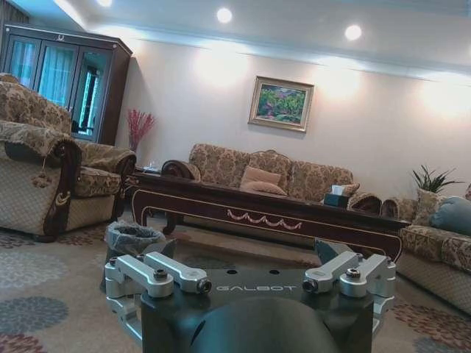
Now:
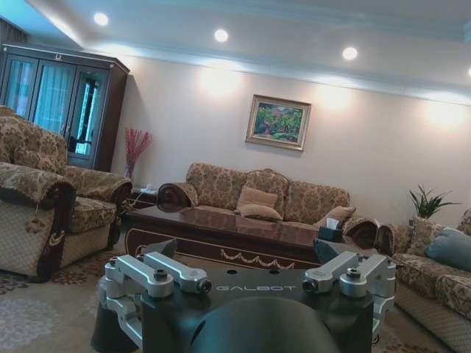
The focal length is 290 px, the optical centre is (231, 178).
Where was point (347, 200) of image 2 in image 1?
[350, 179]
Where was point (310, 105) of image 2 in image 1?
[313, 87]
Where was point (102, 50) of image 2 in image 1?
[105, 32]
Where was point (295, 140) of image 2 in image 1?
[298, 121]
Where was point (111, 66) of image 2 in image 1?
[114, 46]
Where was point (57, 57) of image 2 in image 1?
[59, 38]
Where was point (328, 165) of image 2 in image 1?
[331, 147]
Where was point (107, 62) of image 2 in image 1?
[109, 42]
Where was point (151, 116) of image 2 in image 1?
[153, 98]
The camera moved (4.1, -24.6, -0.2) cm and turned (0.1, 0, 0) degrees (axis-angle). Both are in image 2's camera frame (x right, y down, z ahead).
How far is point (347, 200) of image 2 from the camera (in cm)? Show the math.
Match in image 1: (350, 179)
Lens distortion: small
With the camera's turn undone = (350, 179) rotated by (-0.1, 0, 0) degrees = (350, 180)
Parallax in y = 180 − 200 = -20 px
Pixels from centre = 180 − 178 = 2 px
Depth = (focal length × move down − pixels from centre × move ahead) ÷ parallax = (290 × (-24.6) − 2 × (-0.2)) ÷ (-20) = (-7134 − (-0.4)) ÷ (-20) = -7133.6 ÷ (-20) = 356.7 cm
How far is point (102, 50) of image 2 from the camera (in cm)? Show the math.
Match in image 1: (105, 32)
Lens distortion: small
With the camera's turn undone = (105, 32) rotated by (-0.1, 0, 0) degrees = (105, 33)
Parallax in y = 33 − 50 = -17 px
Pixels from centre = 33 − 178 = -145 px
Depth = (focal length × move down − pixels from centre × move ahead) ÷ parallax = (290 × (-24.6) − (-145) × (-0.2)) ÷ (-17) = (-7134 − 29) ÷ (-17) = -7163 ÷ (-17) = 421.4 cm
